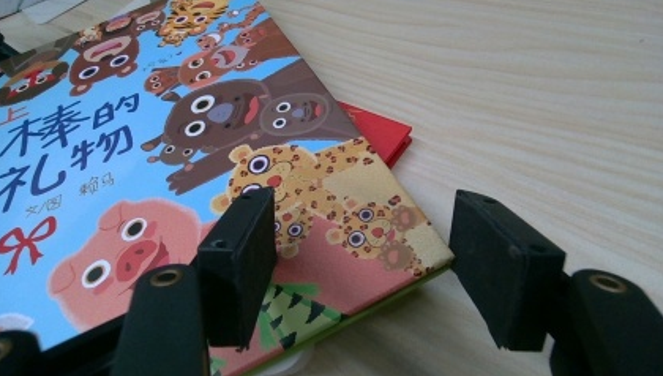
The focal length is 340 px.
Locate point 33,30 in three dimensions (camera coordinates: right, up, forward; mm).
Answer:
(-303, 160, 346)

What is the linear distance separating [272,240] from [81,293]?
0.192ft

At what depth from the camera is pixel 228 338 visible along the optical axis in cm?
6.7

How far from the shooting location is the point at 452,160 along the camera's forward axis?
0.499ft

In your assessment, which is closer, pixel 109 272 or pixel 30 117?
pixel 109 272

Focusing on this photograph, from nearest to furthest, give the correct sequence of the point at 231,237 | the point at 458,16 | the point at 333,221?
the point at 231,237 → the point at 333,221 → the point at 458,16

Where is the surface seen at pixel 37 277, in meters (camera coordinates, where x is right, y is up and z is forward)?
(-0.103, -0.031, 0.119)

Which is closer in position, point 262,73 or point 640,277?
point 640,277

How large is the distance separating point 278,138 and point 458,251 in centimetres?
7.4

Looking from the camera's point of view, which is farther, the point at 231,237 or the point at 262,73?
the point at 262,73

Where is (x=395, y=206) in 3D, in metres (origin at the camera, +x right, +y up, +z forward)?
(0.018, -0.005, 0.097)

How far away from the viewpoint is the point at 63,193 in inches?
5.25

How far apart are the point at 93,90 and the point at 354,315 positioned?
0.616ft

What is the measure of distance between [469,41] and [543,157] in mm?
88

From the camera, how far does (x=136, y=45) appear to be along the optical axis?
205 millimetres

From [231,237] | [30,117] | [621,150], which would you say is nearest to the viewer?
[231,237]

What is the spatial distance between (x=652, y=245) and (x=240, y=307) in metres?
0.136

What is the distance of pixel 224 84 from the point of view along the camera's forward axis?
16.6cm

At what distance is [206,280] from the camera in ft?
0.210

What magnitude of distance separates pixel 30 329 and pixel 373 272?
94mm

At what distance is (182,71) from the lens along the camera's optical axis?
180 millimetres

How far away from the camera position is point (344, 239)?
9.4cm

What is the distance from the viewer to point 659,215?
12.1 centimetres
